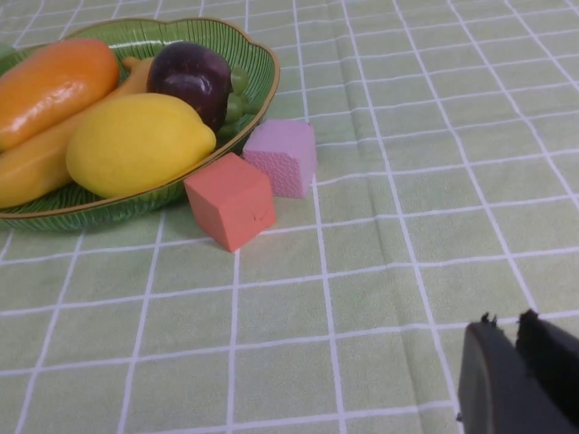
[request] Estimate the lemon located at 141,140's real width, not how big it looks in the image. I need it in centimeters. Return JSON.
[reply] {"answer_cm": 5.4}
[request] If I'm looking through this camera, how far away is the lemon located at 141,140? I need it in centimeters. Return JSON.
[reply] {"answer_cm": 30.2}
